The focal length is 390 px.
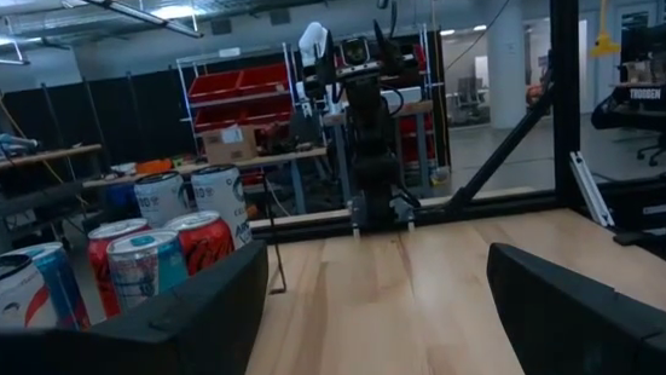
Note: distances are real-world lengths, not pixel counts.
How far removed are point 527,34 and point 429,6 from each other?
1.315 meters

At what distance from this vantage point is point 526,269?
0.087m

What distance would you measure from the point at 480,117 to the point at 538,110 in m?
4.619

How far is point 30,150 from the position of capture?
3.469m

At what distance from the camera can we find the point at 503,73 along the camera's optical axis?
4.940m

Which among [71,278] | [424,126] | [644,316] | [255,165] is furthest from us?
[424,126]

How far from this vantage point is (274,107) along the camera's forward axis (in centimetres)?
337.9

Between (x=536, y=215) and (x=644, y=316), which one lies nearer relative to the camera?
(x=644, y=316)

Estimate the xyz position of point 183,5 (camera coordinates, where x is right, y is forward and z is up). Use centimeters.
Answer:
(-177.6, 476.8, 216.2)

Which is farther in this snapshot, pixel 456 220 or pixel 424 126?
pixel 424 126

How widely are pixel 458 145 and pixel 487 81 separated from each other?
39.42 inches

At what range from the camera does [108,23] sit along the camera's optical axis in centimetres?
487.1

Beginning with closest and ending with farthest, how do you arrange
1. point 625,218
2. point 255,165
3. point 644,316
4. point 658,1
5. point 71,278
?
point 644,316 < point 71,278 < point 625,218 < point 255,165 < point 658,1

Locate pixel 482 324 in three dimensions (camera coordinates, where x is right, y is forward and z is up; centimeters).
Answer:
(16.7, 42.2, -15.2)

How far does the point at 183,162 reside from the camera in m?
3.280

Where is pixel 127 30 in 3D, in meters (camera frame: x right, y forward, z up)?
(-2.521, 4.954, 1.924)

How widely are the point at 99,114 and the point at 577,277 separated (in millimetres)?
4408

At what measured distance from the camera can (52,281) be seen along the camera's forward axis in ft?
1.010

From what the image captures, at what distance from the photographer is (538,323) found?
82 millimetres

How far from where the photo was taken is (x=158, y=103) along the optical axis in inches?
148.80

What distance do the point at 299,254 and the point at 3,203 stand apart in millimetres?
3357

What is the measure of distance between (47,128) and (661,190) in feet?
15.234
